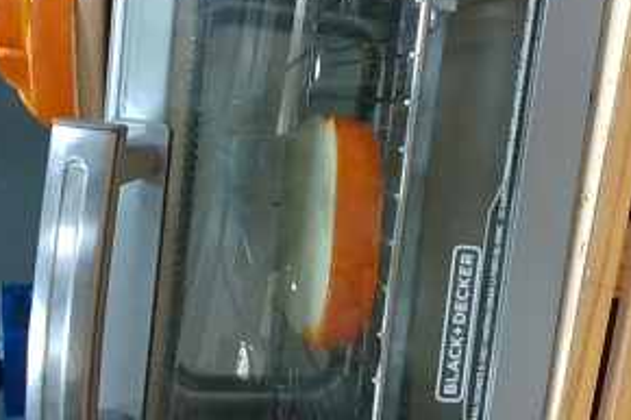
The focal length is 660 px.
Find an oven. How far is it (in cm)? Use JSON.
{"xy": [499, 116], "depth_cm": 25.4}
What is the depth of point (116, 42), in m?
0.248
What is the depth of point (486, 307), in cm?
26.2
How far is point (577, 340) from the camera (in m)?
0.258
